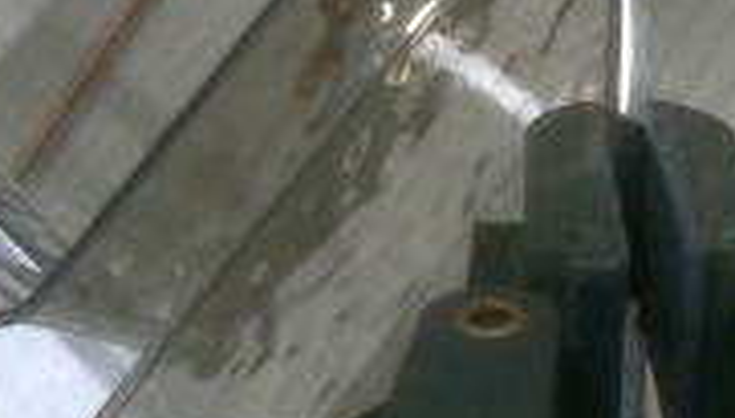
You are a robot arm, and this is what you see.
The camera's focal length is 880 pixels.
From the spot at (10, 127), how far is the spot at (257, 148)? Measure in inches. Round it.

6 inches

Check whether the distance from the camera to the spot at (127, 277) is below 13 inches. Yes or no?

Yes

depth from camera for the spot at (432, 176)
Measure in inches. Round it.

It's about 9 inches away.

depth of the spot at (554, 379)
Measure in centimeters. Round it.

Around 7 centimeters.

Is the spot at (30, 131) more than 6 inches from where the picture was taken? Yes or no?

Yes

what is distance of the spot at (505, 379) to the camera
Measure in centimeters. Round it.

I'd say 7 centimeters.

